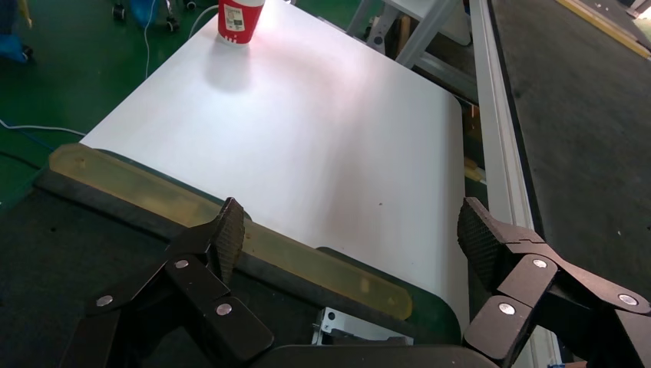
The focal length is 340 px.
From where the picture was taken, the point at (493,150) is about 15.6 in away.
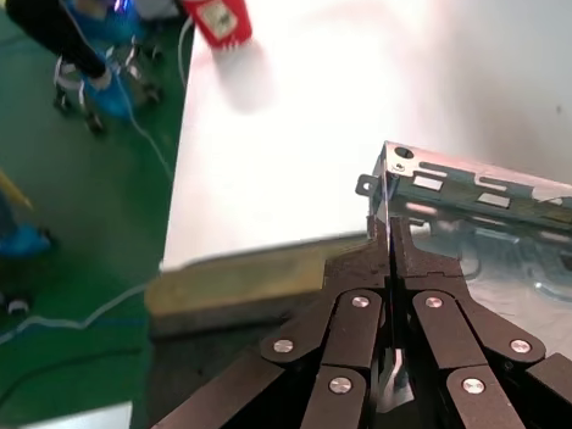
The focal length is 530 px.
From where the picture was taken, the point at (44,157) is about 80.3 in away.
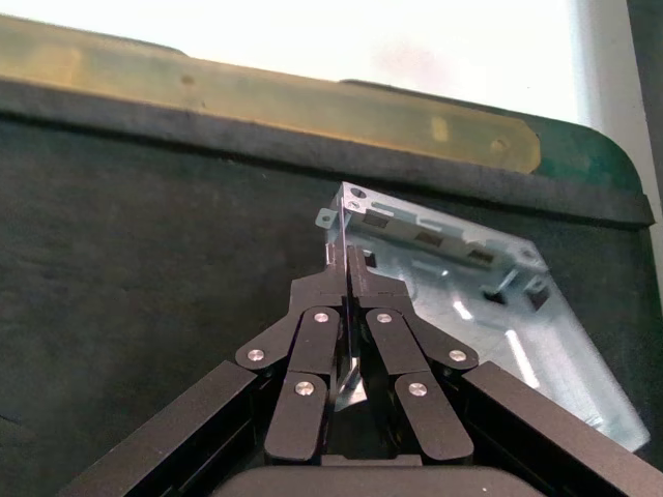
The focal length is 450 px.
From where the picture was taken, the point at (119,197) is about 9.1 in away.
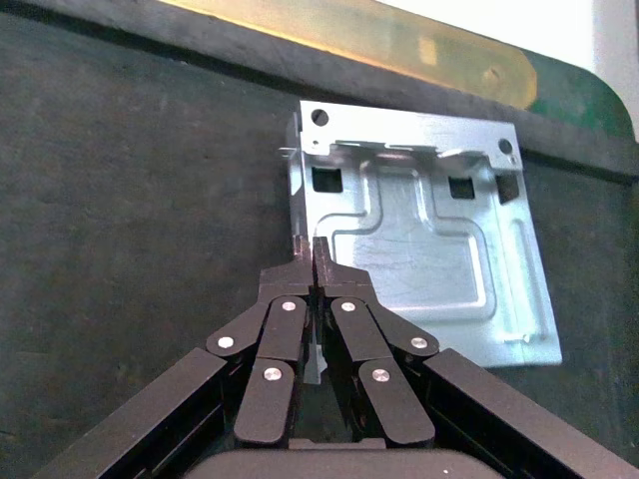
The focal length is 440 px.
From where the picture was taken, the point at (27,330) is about 5.9 in away.
